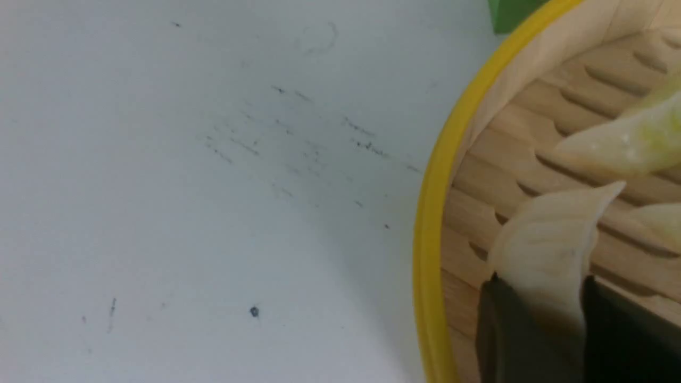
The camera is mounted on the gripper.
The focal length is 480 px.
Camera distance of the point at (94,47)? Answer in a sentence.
From the lens, the point at (94,47) is about 269 millimetres away.
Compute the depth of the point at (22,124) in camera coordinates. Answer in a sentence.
The camera sees the point at (22,124) at a depth of 253 millimetres.
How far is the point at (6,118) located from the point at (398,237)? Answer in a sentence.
The Euclidean distance from the point at (6,118) to the point at (398,237) measures 219 millimetres.
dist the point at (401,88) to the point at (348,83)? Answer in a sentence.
A straight line from the point at (401,88) to the point at (348,83) would be 26 millimetres long.
